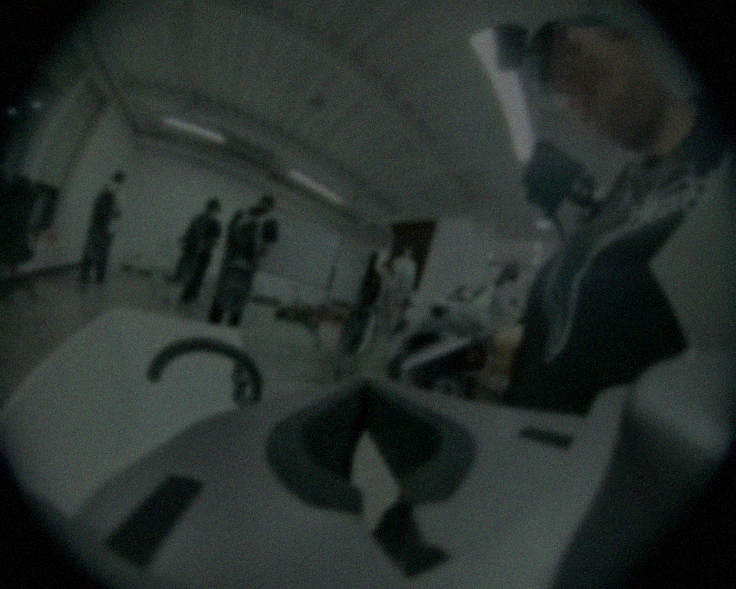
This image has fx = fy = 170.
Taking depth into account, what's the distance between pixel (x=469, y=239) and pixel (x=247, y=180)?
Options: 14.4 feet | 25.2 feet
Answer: 14.4 feet
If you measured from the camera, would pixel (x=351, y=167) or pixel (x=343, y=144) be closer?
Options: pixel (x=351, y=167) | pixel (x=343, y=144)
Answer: pixel (x=343, y=144)
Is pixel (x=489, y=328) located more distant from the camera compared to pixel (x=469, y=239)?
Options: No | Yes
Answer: No
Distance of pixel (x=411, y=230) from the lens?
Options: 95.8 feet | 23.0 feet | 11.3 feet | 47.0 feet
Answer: 11.3 feet
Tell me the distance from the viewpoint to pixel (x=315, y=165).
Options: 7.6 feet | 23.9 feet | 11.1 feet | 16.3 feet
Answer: 7.6 feet
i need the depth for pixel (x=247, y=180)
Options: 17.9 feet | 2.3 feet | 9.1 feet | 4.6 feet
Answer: 9.1 feet
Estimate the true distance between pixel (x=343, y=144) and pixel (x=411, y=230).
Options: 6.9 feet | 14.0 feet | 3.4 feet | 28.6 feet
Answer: 6.9 feet
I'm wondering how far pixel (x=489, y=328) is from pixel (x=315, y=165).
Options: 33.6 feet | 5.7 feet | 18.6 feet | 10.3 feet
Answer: 10.3 feet
